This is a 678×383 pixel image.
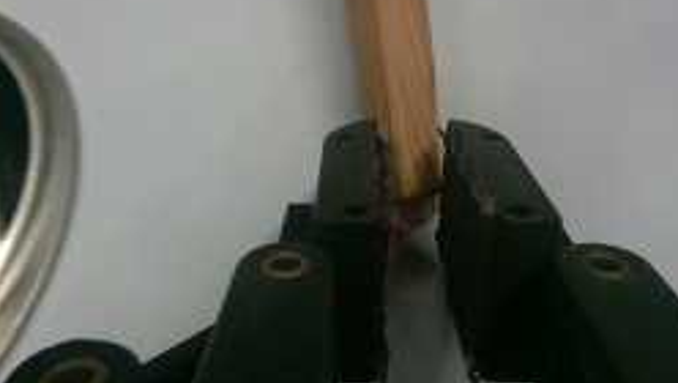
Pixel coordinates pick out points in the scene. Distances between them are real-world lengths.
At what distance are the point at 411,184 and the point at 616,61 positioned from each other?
66 millimetres

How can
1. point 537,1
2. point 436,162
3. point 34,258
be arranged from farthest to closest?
point 537,1 → point 34,258 → point 436,162

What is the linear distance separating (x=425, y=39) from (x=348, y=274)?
0.174ft

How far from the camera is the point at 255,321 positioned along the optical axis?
6.3 centimetres

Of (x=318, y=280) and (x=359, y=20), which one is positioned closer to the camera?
(x=318, y=280)

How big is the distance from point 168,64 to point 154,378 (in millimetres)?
97

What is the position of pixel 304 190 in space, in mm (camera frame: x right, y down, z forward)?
(-7, 0, 123)

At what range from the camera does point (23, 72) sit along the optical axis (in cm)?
14.3

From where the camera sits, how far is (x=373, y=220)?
0.244 ft

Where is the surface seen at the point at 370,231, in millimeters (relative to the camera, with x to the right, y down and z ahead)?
(4, 5, 75)

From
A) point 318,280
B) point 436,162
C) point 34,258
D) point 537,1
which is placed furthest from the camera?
point 537,1

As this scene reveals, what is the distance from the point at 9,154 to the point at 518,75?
0.374 ft

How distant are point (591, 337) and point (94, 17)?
0.472 feet

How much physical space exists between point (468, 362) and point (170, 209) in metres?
0.069

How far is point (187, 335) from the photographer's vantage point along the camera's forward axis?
0.111m

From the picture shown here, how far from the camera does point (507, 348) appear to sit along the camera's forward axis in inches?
3.08

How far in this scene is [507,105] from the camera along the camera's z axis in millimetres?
127

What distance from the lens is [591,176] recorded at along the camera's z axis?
117 mm

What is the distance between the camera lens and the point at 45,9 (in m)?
0.159

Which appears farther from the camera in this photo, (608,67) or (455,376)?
(608,67)

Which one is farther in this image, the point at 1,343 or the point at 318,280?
the point at 1,343

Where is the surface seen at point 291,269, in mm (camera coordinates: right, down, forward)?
(-6, 9, 73)

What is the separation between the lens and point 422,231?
0.100m
